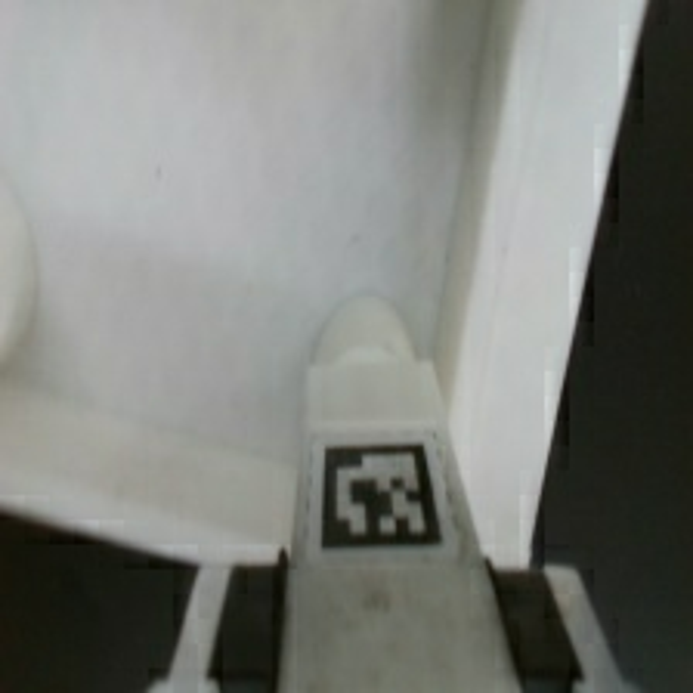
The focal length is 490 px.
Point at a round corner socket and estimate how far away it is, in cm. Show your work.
Pixel: (366, 329)
Edges: (321, 332), (402, 328)
Apparent span = √((402 − 321)² + (332 − 328)²) = 81 px
Actual span ≈ 2.4 cm
Distance from the camera = focal length × actual span / apparent span = 490 × 2.4 / 81 = 14.5 cm
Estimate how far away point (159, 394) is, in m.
0.16
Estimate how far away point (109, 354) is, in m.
0.15
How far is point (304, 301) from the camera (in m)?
0.15
